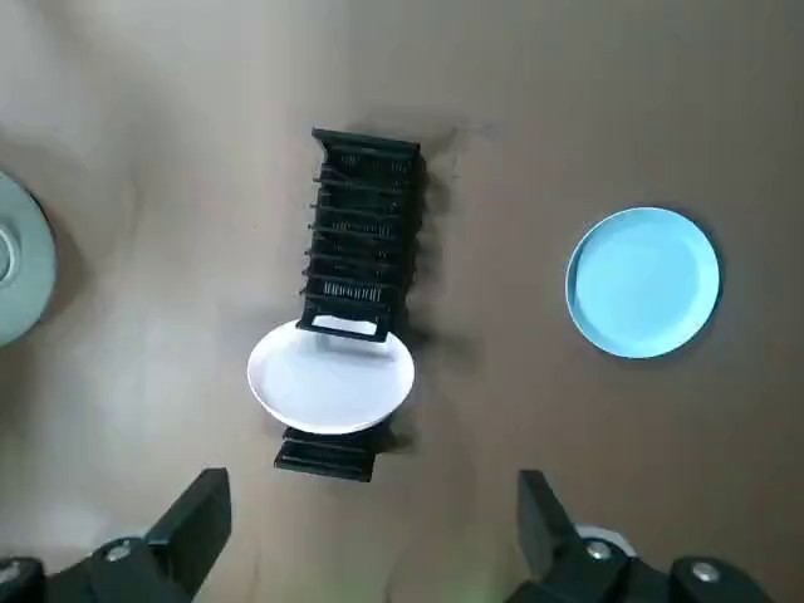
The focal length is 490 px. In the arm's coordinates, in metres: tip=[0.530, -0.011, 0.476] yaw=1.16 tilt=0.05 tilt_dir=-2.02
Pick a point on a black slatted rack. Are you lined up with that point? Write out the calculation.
Black slatted rack: at (361, 254)
Spot straight below the gripper: (417, 303)
Error right in the picture ≈ -0.066 m
Error up in the picture ≈ 0.065 m
Picture right, in the arm's axes = (cos(yaw), sin(yaw)) = (cos(1.16), sin(1.16)) = (0.399, 0.917)
Picture up, in the arm's axes = (-sin(yaw), cos(yaw)) = (-0.917, 0.399)
Move = error right × picture right + error up × picture up = -0.066 × (0.399, 0.917) + 0.065 × (-0.917, 0.399) = (-0.086, -0.035) m
Target = tip + move = (0.530, -0.011) + (-0.086, -0.035) = (0.444, -0.046) m
Length of the move = √((-0.086)² + (-0.035)²) = 0.093 m
Lined up (within 0.02 m)? 0.093 ≥ 0.02, so no
